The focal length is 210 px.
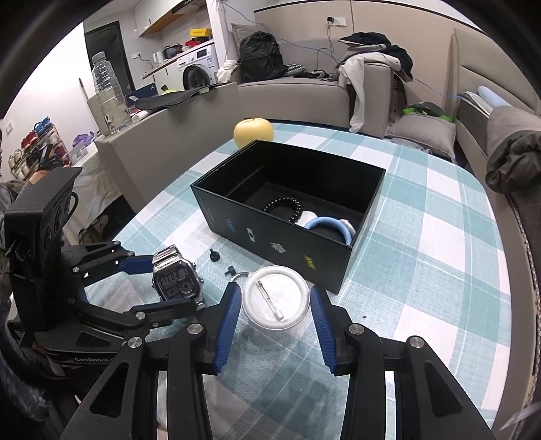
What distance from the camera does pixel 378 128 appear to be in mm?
1067

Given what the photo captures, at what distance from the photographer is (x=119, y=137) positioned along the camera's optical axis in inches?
11.10

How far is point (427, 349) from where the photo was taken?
0.056 meters

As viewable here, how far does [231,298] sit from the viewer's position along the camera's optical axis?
10.1 cm

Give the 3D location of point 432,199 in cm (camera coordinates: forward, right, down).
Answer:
(25.3, 24.1, -5.5)

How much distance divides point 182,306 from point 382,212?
0.821 ft

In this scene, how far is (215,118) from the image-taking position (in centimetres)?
43.8

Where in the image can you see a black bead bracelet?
(283, 202)

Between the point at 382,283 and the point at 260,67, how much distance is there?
5.444ft

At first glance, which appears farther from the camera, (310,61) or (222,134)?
(310,61)

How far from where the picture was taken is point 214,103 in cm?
41.6

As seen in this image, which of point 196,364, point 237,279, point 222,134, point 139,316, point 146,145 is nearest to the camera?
point 196,364

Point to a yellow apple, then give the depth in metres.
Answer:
(254, 132), 0.331 metres

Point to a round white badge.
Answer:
(276,298)

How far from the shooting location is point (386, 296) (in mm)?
174

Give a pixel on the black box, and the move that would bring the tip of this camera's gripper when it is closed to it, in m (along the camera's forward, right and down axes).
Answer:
[280,244], offset (0.050, 0.002, -0.028)

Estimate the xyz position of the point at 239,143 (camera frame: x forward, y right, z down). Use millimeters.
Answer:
(350, -68, -166)

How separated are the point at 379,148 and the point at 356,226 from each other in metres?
0.244

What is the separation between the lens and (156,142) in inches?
13.77

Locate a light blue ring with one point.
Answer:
(334, 224)

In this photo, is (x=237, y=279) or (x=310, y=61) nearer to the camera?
(x=237, y=279)

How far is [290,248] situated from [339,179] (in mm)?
113
